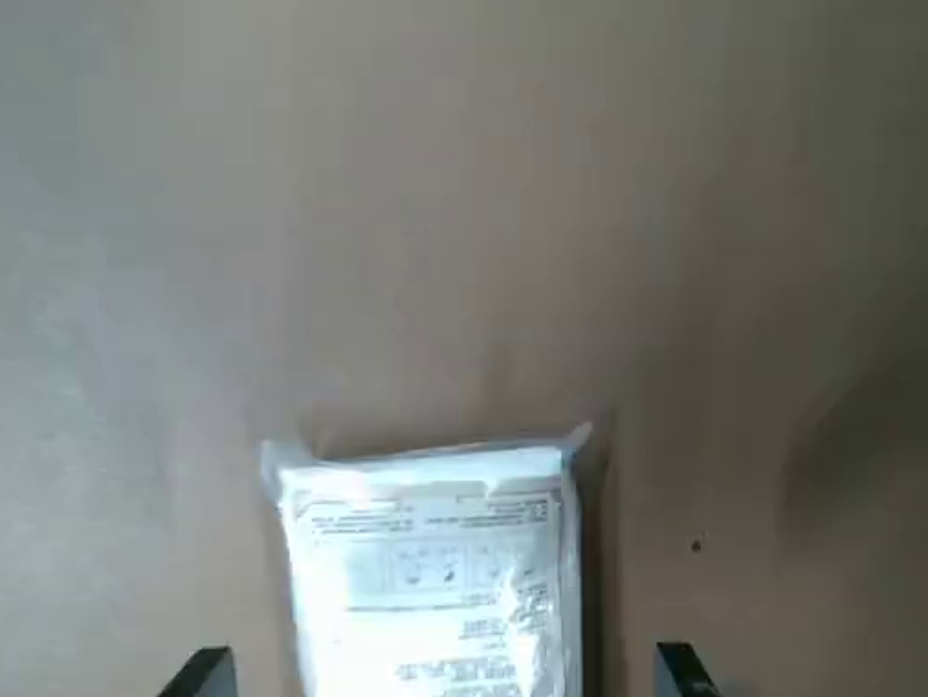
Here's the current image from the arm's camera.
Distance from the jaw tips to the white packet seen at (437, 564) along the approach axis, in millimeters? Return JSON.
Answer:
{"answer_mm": 23}
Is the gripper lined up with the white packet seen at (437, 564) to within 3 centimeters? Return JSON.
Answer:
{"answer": true}
